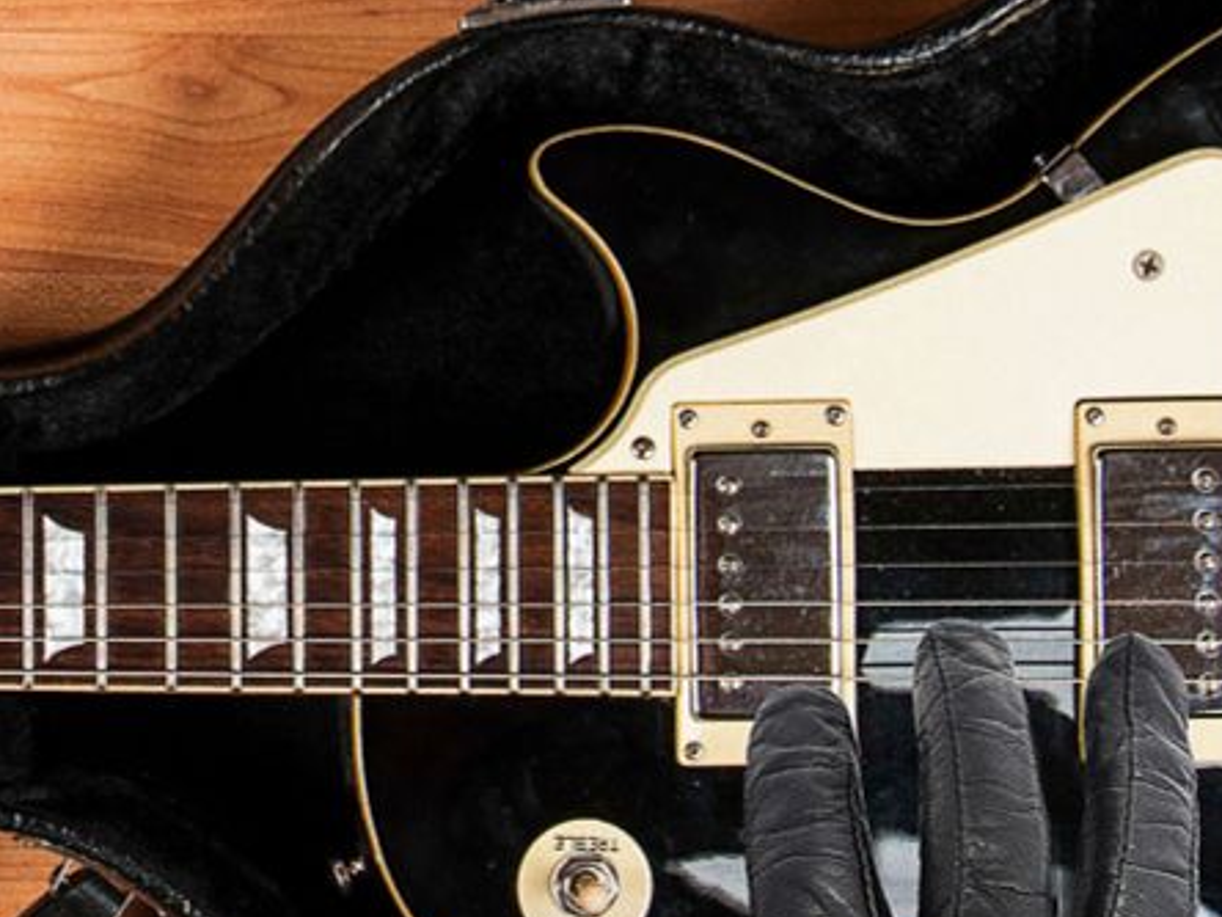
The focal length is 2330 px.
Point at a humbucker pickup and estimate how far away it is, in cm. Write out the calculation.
Position in the image: (1176, 552)
Edge pixels: (1143, 400), (1220, 758)
Size in pixels = sqrt((1220 - 1143)**2 + (758 - 400)**2) = 366 px
Real size ~ 9.3 cm
Depth = focal length * real size / size in pixels = 2330 * 9.3 / 366 = 59.2 cm
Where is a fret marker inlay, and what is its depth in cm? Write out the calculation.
Position in the image: (485, 587)
Edge pixels: (480, 662), (488, 510)
Size in pixels = sqrt((488 - 480)**2 + (662 - 510)**2) = 152 px
Real size ~ 4.0 cm
Depth = focal length * real size / size in pixels = 2330 * 4.0 / 152 = 61.3 cm
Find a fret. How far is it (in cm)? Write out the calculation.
Position in the image: (645, 587)
Edge pixels: (645, 480), (648, 695)
Size in pixels = sqrt((648 - 645)**2 + (695 - 480)**2) = 215 px
Real size ~ 5.6 cm
Depth = focal length * real size / size in pixels = 2330 * 5.6 / 215 = 60.7 cm
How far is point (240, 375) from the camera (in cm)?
64.9
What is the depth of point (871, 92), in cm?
62.1
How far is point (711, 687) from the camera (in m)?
0.605
